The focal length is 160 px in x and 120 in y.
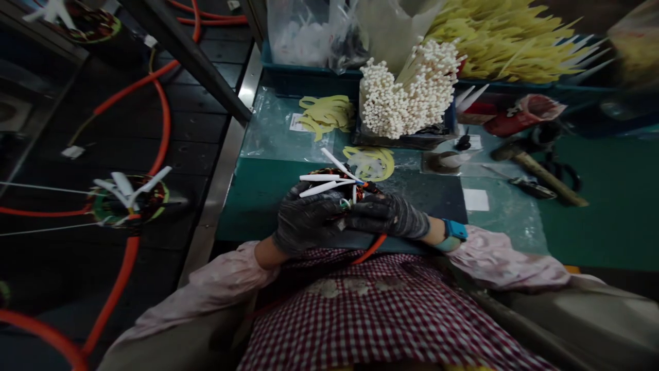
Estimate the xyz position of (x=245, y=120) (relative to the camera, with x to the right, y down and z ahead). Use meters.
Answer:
(-0.186, -0.201, 0.370)

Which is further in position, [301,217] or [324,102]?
[324,102]

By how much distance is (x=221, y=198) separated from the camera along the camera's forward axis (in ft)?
1.123

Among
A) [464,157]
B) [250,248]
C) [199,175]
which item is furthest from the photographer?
[199,175]

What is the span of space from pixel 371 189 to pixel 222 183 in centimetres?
31.2

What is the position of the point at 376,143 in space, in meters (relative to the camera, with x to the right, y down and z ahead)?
(0.108, -0.126, 0.355)

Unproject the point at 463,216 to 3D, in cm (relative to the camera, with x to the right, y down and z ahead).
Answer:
(29.1, 8.5, 34.4)

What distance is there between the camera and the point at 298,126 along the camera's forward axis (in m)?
0.382

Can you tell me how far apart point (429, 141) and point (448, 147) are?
0.227ft

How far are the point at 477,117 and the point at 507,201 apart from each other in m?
0.259

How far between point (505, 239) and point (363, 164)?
28.4 centimetres

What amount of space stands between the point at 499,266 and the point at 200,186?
0.546 m

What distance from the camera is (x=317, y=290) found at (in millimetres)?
239

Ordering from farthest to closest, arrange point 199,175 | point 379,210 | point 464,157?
1. point 199,175
2. point 464,157
3. point 379,210

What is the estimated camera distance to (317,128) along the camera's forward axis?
1.224ft

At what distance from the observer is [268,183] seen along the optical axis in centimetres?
35.1

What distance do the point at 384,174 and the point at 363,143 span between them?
0.104 meters

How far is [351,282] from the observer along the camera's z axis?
24.5cm

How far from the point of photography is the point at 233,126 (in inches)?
14.70

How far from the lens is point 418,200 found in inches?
13.74

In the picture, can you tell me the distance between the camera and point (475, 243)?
0.249 metres
